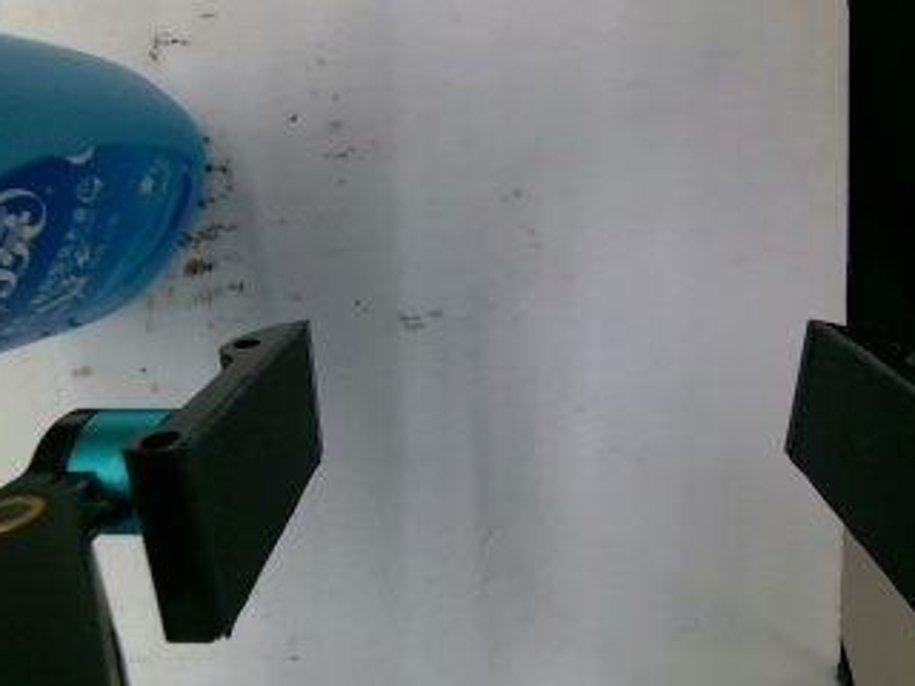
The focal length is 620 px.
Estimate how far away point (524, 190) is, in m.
0.225
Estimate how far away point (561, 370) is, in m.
0.234
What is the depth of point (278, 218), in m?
0.225
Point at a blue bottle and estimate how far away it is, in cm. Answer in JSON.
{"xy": [52, 164], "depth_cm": 14.8}
